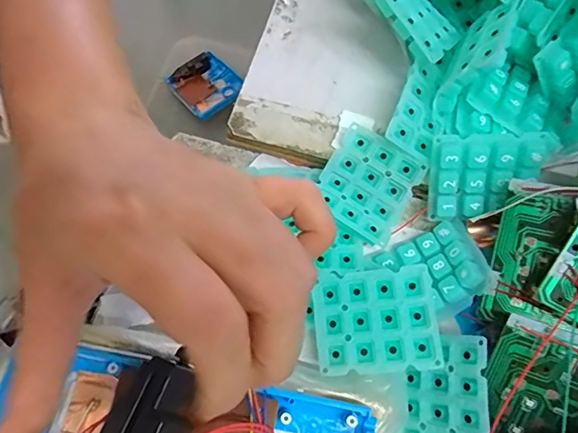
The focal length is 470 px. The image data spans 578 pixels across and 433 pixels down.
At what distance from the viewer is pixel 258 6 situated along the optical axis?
0.884 meters

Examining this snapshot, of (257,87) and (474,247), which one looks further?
(257,87)

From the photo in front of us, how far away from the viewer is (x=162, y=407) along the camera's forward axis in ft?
0.587

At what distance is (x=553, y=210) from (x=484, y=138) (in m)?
0.050

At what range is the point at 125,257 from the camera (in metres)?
0.142

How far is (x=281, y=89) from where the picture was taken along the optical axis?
296 millimetres

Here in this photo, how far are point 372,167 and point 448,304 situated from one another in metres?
0.085

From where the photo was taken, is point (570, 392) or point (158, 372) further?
point (570, 392)

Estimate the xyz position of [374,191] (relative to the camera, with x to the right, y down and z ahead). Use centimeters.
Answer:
(4.9, -1.4, 26.8)

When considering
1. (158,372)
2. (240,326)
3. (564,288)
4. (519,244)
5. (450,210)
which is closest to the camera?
(240,326)

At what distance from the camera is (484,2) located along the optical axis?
28.5 centimetres

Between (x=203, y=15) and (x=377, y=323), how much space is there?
903 millimetres

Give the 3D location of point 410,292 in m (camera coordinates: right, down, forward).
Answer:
(0.062, 0.039, 0.239)

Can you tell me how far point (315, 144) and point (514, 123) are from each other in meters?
0.111

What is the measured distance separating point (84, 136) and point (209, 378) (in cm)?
10.7

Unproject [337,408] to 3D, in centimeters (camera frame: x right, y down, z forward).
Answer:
(2.1, 8.5, 20.9)

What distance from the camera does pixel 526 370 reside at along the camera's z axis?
0.215 meters

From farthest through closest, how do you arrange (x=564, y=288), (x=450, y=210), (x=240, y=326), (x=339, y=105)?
(x=339, y=105) > (x=450, y=210) > (x=564, y=288) > (x=240, y=326)

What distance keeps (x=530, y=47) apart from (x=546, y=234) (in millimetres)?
107

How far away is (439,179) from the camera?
0.259m

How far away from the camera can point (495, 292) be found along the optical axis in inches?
9.37

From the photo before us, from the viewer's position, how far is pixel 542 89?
0.875ft

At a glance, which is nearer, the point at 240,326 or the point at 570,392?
the point at 240,326
